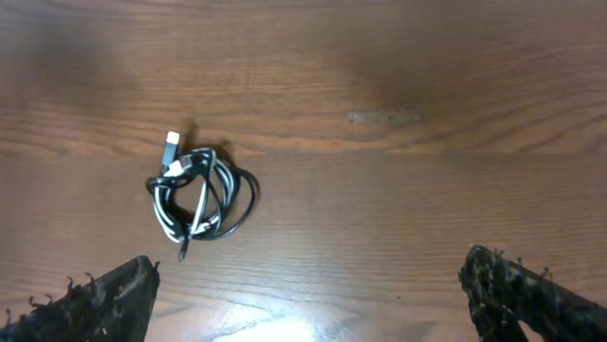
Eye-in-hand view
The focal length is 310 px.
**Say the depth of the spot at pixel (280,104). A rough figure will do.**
~15 inches

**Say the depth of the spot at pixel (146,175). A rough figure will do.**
~15 inches

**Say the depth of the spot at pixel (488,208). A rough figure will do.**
~13 inches

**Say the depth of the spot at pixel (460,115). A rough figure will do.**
~14 inches

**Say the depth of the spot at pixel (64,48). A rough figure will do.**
~17 inches

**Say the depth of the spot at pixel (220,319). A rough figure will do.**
~14 inches

